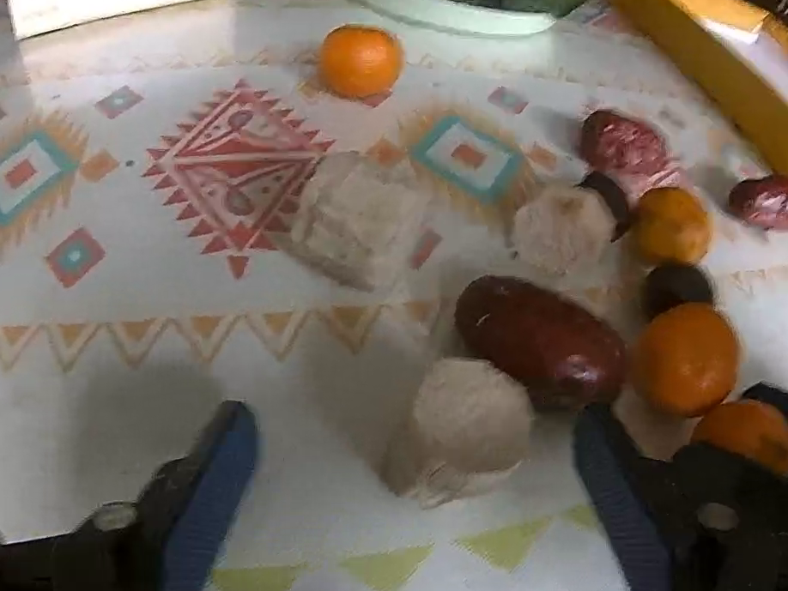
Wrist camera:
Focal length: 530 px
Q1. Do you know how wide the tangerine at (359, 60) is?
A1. Looks like 35 millimetres.

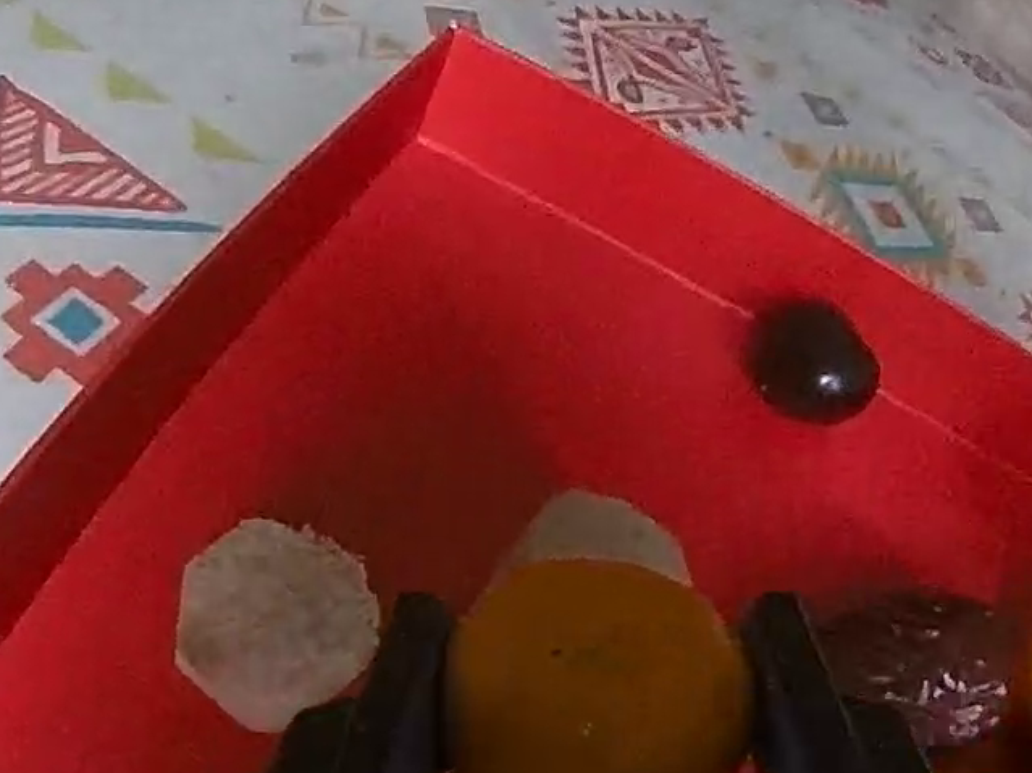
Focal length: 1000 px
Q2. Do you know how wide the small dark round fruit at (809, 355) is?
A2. Looks like 26 millimetres.

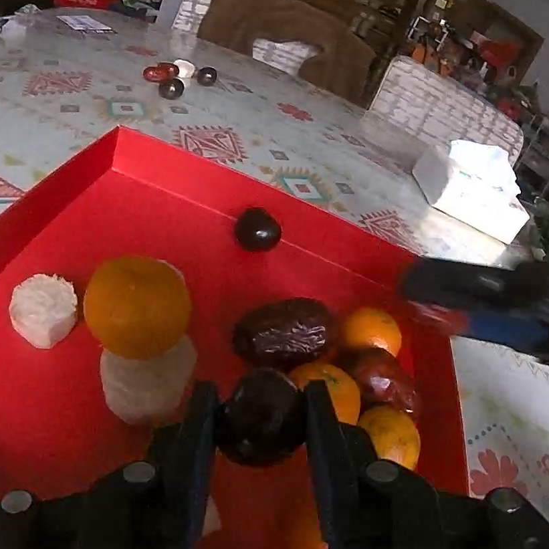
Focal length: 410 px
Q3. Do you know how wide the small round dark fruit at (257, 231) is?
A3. Looks like 27 millimetres.

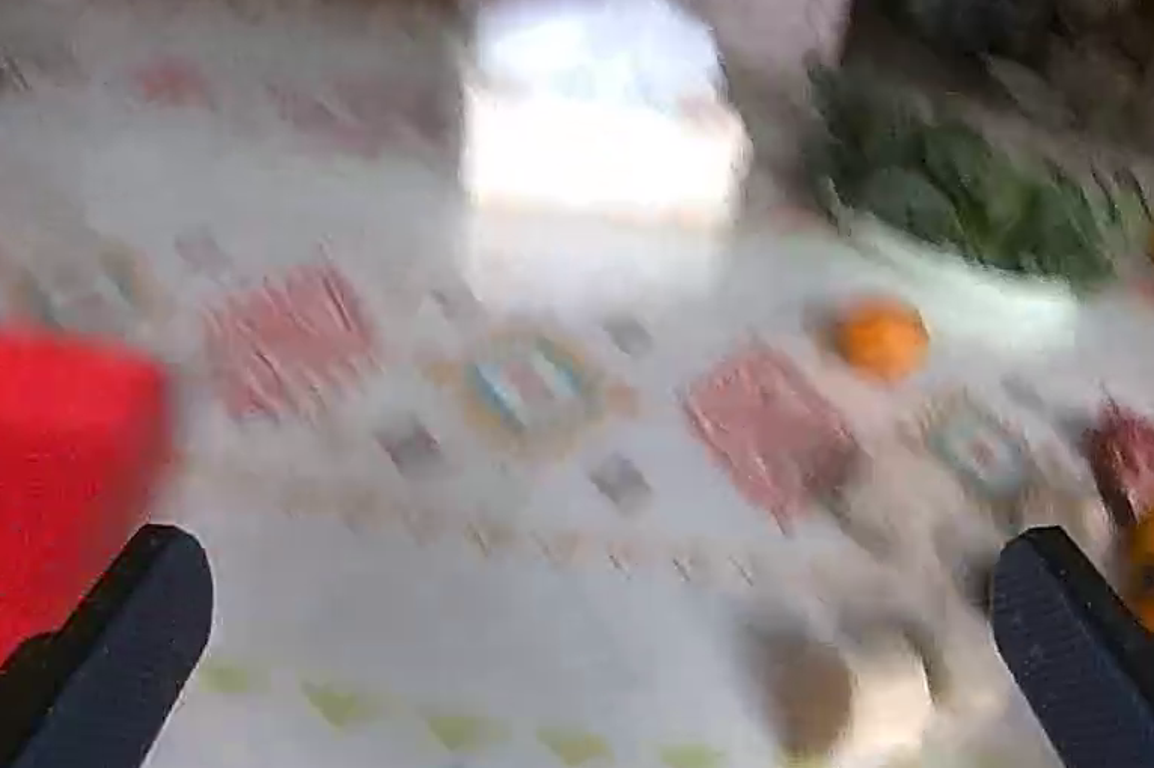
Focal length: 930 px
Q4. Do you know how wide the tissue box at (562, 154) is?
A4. Looks like 54 millimetres.

